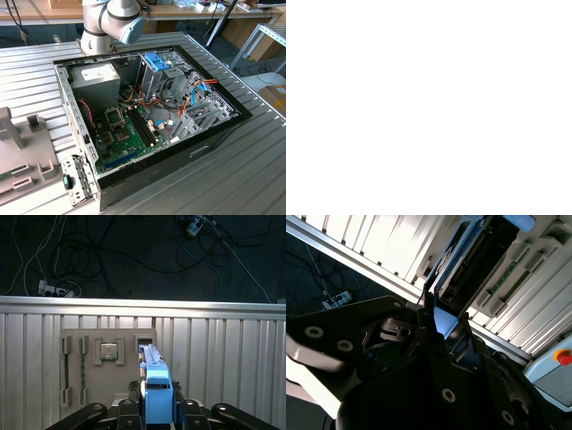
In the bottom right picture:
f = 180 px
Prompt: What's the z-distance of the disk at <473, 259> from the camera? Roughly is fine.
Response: 5in

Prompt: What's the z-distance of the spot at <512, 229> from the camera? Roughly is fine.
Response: 5in

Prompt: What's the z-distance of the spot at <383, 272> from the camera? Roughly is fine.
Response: 15in

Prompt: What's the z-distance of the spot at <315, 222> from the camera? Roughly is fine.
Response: 13in

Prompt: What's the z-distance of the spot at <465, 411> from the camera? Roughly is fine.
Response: 3in

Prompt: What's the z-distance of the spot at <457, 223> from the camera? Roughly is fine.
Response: 12in

